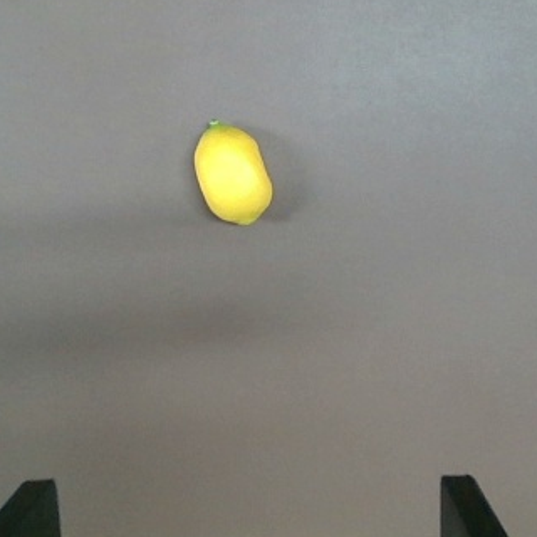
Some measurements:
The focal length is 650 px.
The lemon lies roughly 39.7 centimetres from the fingertips.
